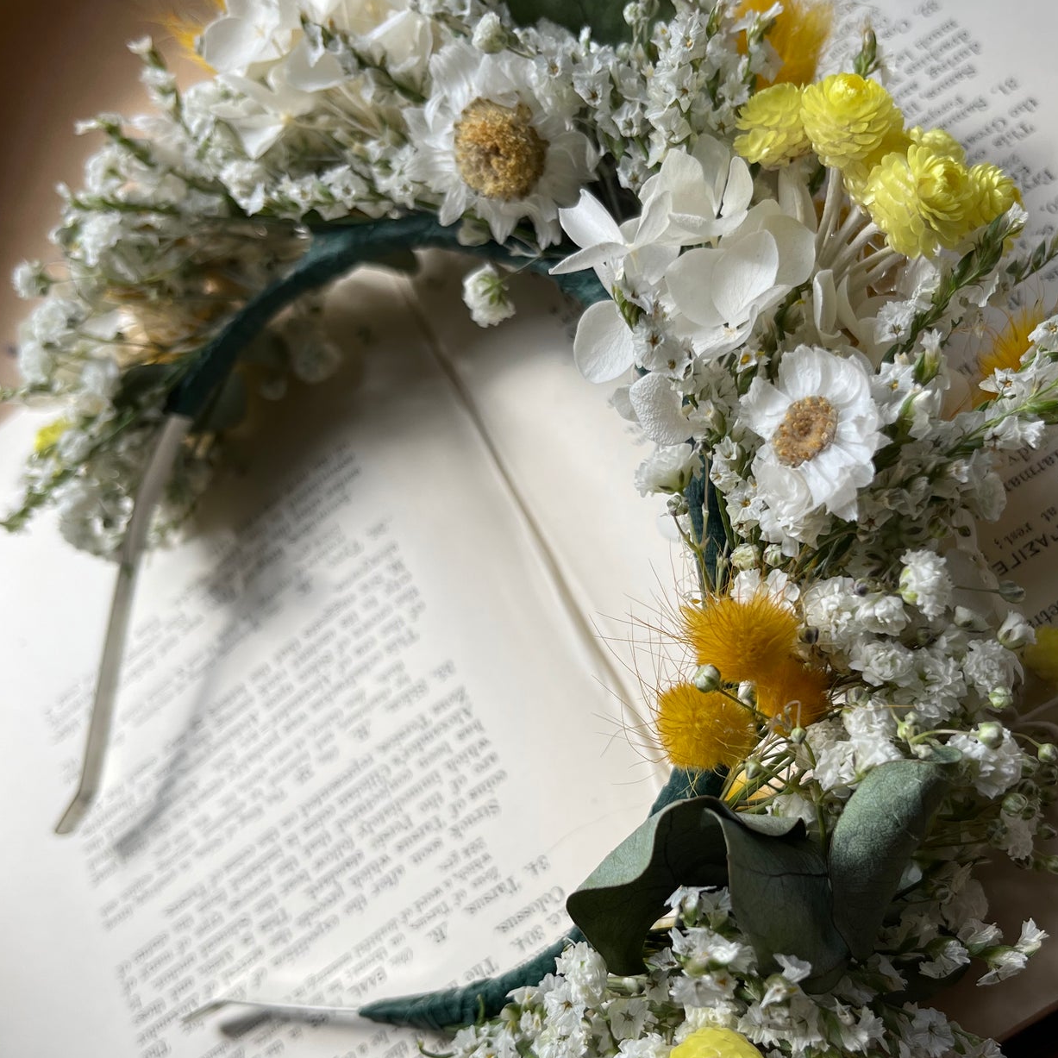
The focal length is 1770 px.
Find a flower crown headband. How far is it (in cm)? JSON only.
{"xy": [766, 471], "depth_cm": 24.3}
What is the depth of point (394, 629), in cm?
32.3
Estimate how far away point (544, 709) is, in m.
0.304
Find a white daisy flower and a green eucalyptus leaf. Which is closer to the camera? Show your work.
White daisy flower: at (494, 145), depth ≈ 28.5 cm
Green eucalyptus leaf: at (878, 844), depth ≈ 22.9 cm
Comparison: 22.9 < 28.5
Answer: green eucalyptus leaf
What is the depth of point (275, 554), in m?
0.343
